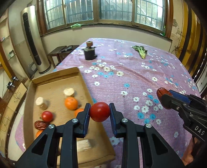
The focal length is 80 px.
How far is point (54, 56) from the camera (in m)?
1.364
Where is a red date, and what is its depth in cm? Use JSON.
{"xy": [39, 125], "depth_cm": 13.8}
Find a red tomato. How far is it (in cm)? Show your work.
Pixel: (99, 111)
Endpoints: (91, 119), (108, 104)
Size in pixels = sqrt((108 - 91)^2 + (119 - 104)^2) = 23 px
Real size ≈ 2.9 cm
Depth = focal length * real size / size in pixels = 80 * 2.9 / 23 = 10.1 cm
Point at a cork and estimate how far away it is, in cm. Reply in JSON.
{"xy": [89, 43], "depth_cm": 34.7}
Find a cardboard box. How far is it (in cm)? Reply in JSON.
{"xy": [83, 82], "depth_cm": 25.3}
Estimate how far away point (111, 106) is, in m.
0.108
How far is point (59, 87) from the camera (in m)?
0.259
